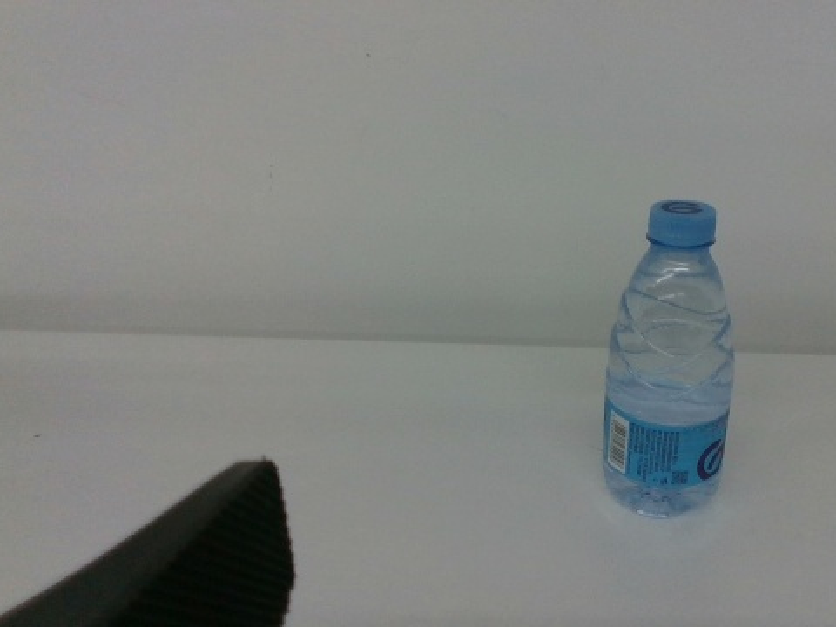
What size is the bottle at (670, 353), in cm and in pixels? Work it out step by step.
Actual size ≈ 16.1 cm
Opposite edges: (662, 517), (679, 200)
Apparent size = √((679 - 662)² + (517 - 200)²) = 317 px
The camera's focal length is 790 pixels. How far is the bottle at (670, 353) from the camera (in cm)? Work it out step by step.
Distance from the camera = focal length · actual size / apparent size = 790 · 16.1 / 317 = 40.1 cm
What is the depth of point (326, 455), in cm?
48.1
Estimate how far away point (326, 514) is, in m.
0.43
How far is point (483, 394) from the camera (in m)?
0.55
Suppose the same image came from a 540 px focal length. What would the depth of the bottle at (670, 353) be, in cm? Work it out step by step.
Distance from the camera = focal length · actual size / apparent size = 540 · 16.1 / 317 = 27.4 cm
